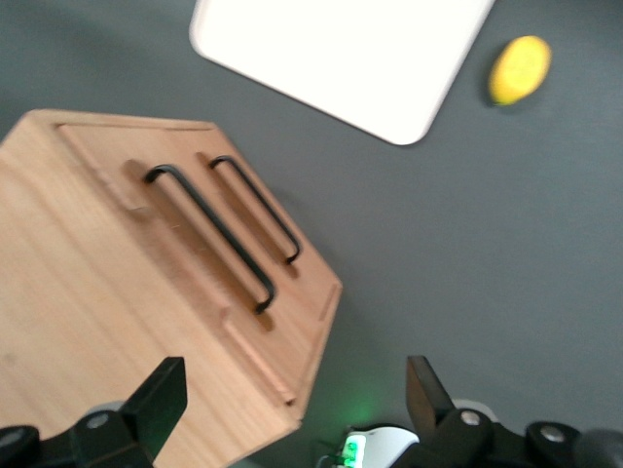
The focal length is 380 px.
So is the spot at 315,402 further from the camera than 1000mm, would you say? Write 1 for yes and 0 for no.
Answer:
0
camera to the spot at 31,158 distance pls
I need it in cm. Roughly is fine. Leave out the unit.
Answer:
29
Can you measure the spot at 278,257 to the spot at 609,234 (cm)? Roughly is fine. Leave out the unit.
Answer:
47
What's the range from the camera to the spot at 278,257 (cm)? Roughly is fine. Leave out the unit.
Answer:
50
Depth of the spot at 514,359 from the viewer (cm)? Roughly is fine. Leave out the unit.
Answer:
61
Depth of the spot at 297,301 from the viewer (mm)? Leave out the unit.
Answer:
461
